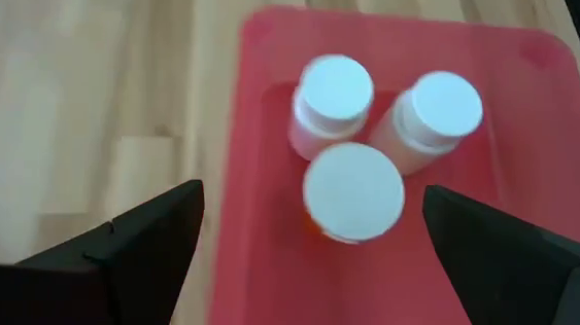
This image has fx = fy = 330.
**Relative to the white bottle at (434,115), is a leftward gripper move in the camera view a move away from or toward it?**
Away from

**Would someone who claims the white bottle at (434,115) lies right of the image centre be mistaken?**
No

